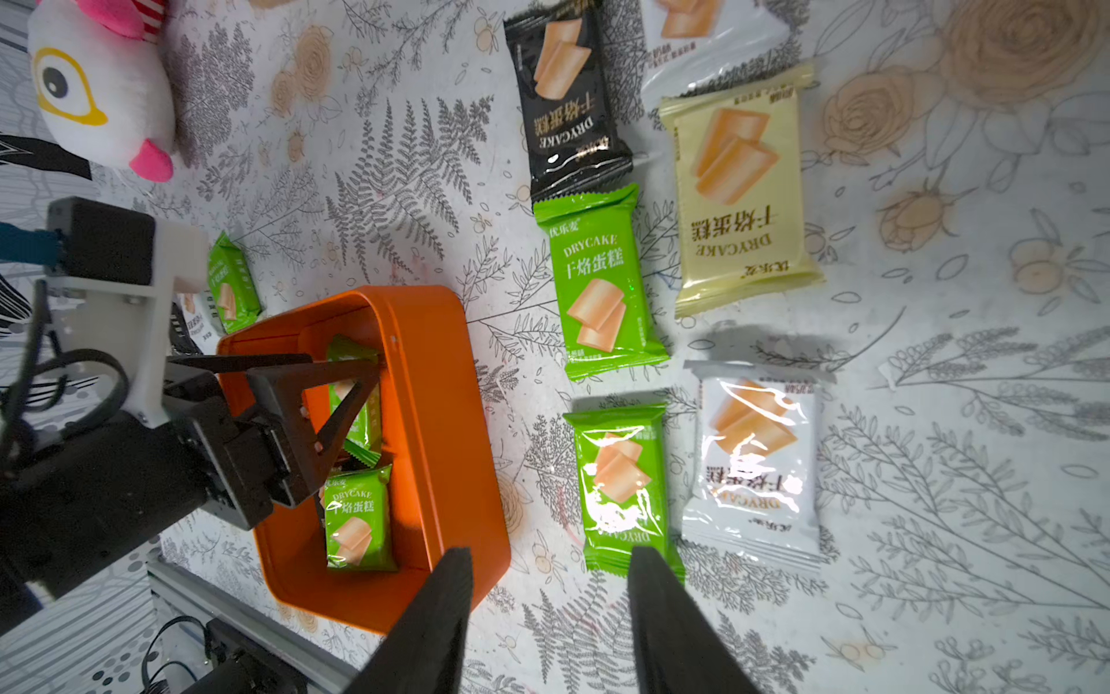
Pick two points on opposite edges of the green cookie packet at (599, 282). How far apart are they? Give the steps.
Actual size ≈ 4.1 cm
Endpoints: (556, 291), (640, 274)
Apparent size = √((640 - 556)² + (291 - 274)²) = 86 px
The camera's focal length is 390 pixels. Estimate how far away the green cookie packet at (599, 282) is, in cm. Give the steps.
Distance from the camera = focal length · actual size / apparent size = 390 · 4.1 / 86 = 18.6 cm
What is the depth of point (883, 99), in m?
0.14
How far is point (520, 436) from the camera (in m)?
0.23
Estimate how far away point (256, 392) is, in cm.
20.6
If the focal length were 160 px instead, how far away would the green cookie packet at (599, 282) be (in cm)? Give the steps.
Distance from the camera = focal length · actual size / apparent size = 160 · 4.1 / 86 = 7.6 cm
